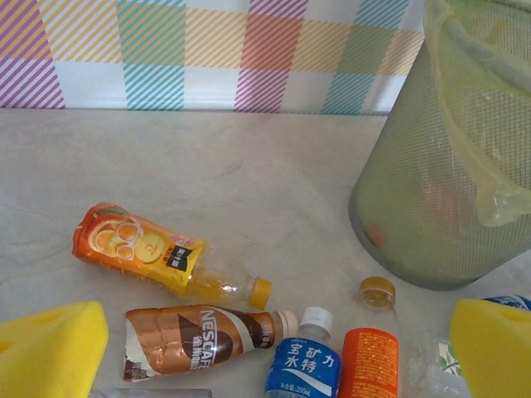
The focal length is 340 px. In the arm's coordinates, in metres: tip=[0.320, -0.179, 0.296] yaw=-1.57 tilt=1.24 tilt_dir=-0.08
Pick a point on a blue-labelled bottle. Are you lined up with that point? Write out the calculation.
Blue-labelled bottle: pixel (306, 365)
Going straight down, the gripper lands: below the image
Gap right in the image ≈ 0.077 m
Gap up in the image ≈ 0.057 m
Image right, in the arm's axes = (cos(yaw), sin(yaw)) = (cos(-1.57), sin(-1.57)) = (0.001, -1.000)
Image up, in the arm's axes = (-sin(yaw), cos(yaw)) = (1.000, 0.001)
Move = gap right × image right + gap up × image up = 0.077 × (0.001, -1.000) + 0.057 × (1.000, 0.001) = (0.057, -0.077) m
Target = tip + move = (0.320, -0.179) + (0.057, -0.077) = (0.377, -0.256) m
Length of the move = √(0.057² + (-0.077)²) = 0.096 m
Lined up (within 0.02 m)? 0.096 ≥ 0.02, so no
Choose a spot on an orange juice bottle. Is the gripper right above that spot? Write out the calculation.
Orange juice bottle: pixel (115, 240)
Going straight down, the gripper lands: below the image
Gap right in the image ≈ -0.110 m
Gap up in the image ≈ 0.159 m
Image right, in the arm's axes = (cos(yaw), sin(yaw)) = (cos(-1.57), sin(-1.57)) = (0.001, -1.000)
Image up, in the arm's axes = (-sin(yaw), cos(yaw)) = (1.000, 0.001)
Move = gap right × image right + gap up × image up = -0.110 × (0.001, -1.000) + 0.159 × (1.000, 0.001) = (0.159, 0.110) m
Target = tip + move = (0.320, -0.179) + (0.159, 0.110) = (0.479, -0.069) m
Length of the move = √(0.159² + 0.110²) = 0.193 m
Lined up (within 0.02 m)? 0.193 ≥ 0.02, so no
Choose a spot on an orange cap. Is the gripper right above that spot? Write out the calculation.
Orange cap: pixel (261, 292)
Going straight down, the gripper lands: below the image
Gap right in the image ≈ 0.039 m
Gap up in the image ≈ 0.129 m
Image right, in the arm's axes = (cos(yaw), sin(yaw)) = (cos(-1.57), sin(-1.57)) = (0.001, -1.000)
Image up, in the arm's axes = (-sin(yaw), cos(yaw)) = (1.000, 0.001)
Move = gap right × image right + gap up × image up = 0.039 × (0.001, -1.000) + 0.129 × (1.000, 0.001) = (0.129, -0.039) m
Target = tip + move = (0.320, -0.179) + (0.129, -0.039) = (0.449, -0.218) m
Length of the move = √(0.129² + (-0.039)²) = 0.135 m
Lined up (within 0.02 m)? 0.135 ≥ 0.02, so no
